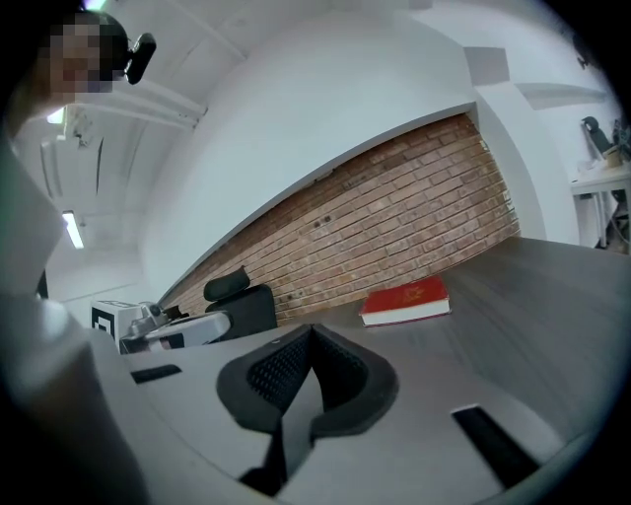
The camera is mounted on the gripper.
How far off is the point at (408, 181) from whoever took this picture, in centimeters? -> 65.7 cm.
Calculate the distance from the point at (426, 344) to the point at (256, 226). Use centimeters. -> 110.9 cm.
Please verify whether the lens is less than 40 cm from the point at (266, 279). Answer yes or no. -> No.
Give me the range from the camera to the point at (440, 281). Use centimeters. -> 39.3 cm.
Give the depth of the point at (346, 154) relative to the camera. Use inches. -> 25.5 in.
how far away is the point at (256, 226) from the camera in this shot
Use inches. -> 40.9 in.
